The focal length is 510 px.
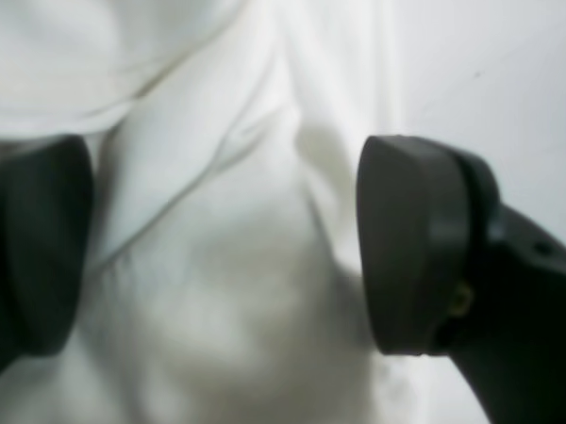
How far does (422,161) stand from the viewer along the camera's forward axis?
0.085 metres

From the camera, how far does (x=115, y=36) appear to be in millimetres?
126

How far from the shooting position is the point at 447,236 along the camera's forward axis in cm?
8.1

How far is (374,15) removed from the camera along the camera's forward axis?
0.150 metres

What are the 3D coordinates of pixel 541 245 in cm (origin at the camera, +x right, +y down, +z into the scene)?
(3.9, 0.5, 8.1)

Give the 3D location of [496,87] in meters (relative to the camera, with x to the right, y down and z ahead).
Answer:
(0.061, -0.036, 0.152)

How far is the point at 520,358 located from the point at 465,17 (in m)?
0.110

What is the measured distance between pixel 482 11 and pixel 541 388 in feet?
0.382

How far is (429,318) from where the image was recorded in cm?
8.7

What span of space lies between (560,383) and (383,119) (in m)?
0.086

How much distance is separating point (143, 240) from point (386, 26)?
0.094 m

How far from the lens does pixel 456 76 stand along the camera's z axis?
15.1cm

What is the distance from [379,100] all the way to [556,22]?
0.198 feet

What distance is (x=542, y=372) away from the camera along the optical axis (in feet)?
0.243

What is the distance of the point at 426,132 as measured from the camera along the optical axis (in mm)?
150

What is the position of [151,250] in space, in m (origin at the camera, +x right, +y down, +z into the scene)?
(-0.029, 0.008, 0.111)

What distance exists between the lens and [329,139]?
4.84 inches

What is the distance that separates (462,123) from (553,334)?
0.090 metres
